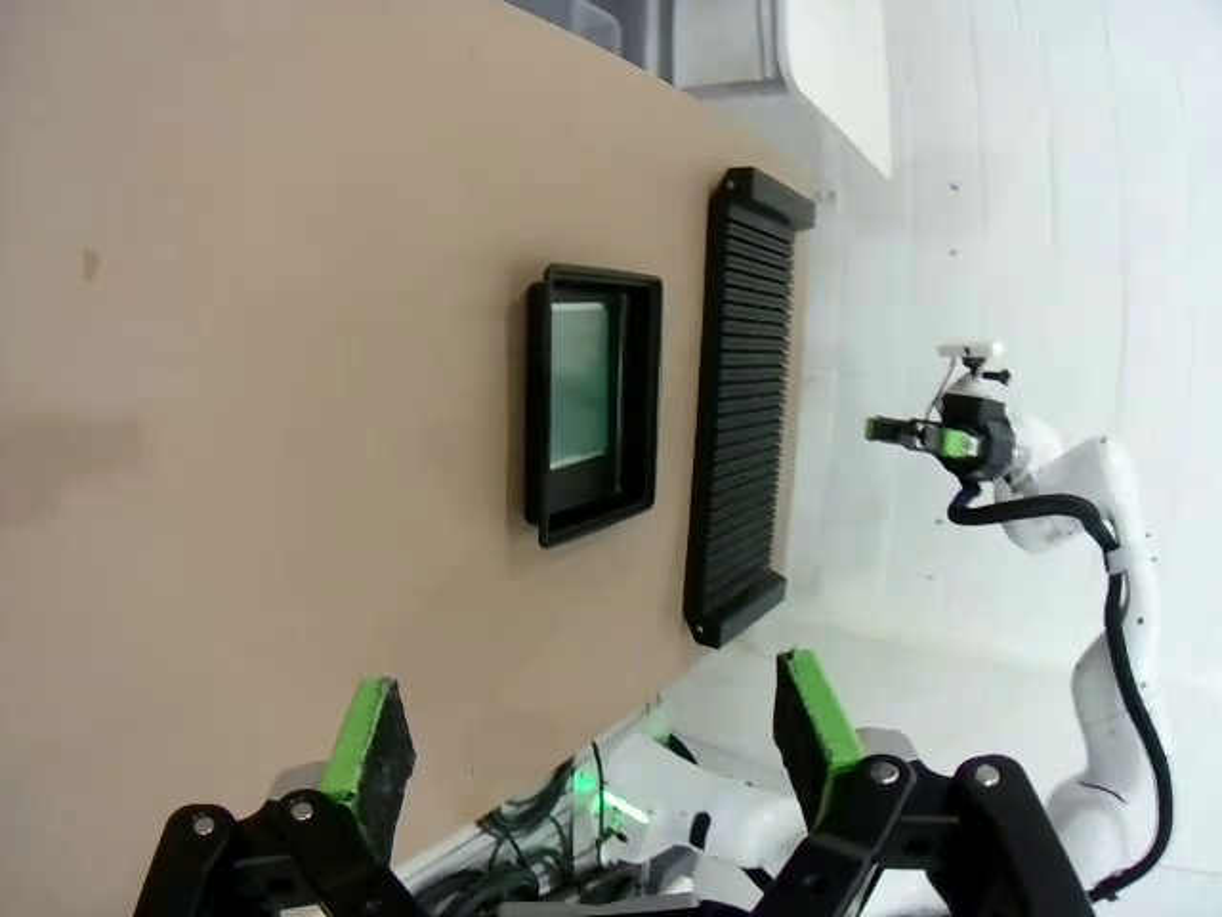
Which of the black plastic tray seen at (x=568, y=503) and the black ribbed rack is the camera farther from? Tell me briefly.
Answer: I think the black ribbed rack.
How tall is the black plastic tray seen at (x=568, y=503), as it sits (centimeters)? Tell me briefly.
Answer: It's 2.9cm tall.
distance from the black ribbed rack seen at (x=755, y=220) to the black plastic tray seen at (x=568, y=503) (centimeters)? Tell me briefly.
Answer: 35.2cm or so.
